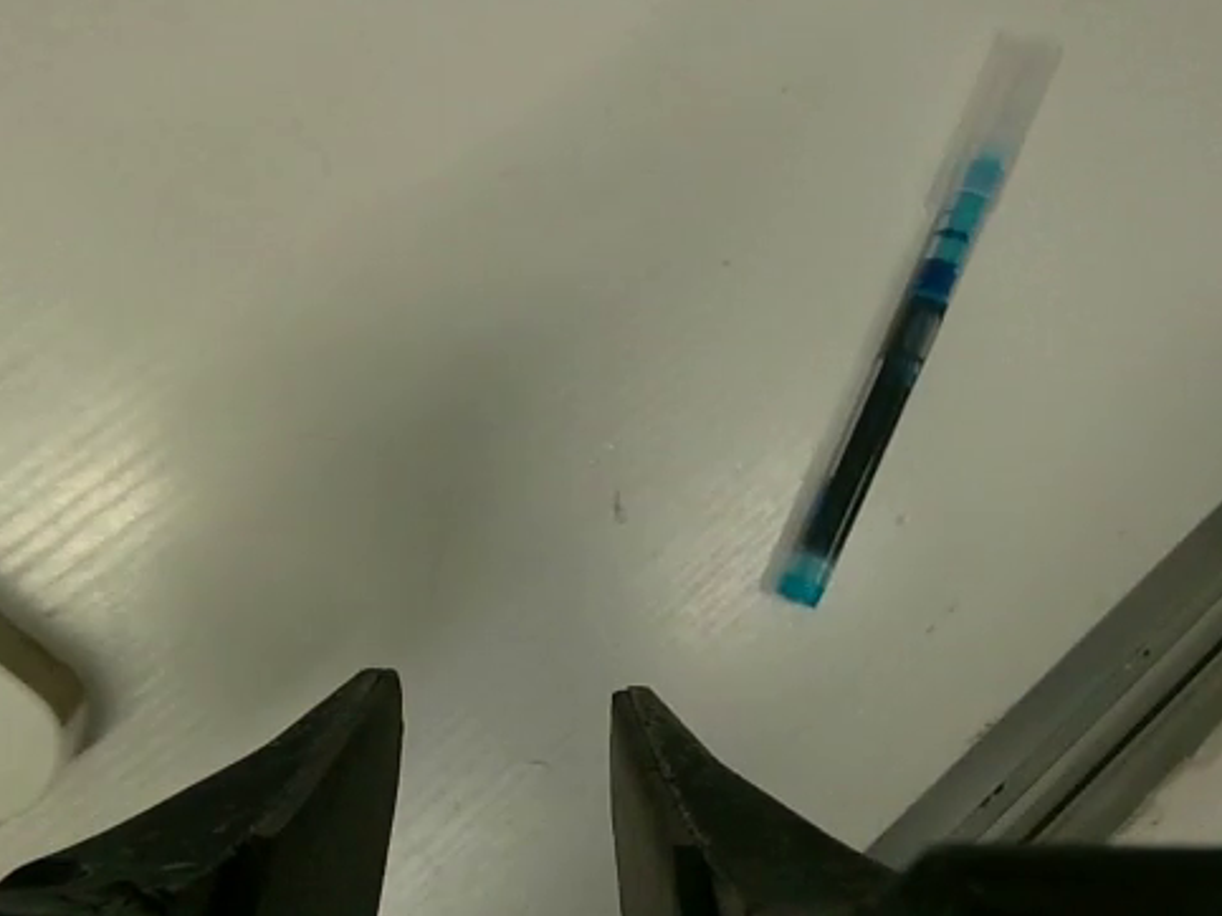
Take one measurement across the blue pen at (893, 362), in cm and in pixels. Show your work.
Physical span ~ 14.6 cm
Edge pixels: (792, 600), (1031, 42)
Span in pixels = sqrt((1031 - 792)**2 + (600 - 42)**2) = 607 px
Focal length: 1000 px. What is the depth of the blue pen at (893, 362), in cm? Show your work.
Distance from the camera = focal length * physical span / span in pixels = 1000 * 14.6 / 607 = 24.1 cm
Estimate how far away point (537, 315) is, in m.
0.208
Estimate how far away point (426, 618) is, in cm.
20.8
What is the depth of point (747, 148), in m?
0.217
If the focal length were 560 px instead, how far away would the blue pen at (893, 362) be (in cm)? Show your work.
Distance from the camera = focal length * physical span / span in pixels = 560 * 14.6 / 607 = 13.5 cm
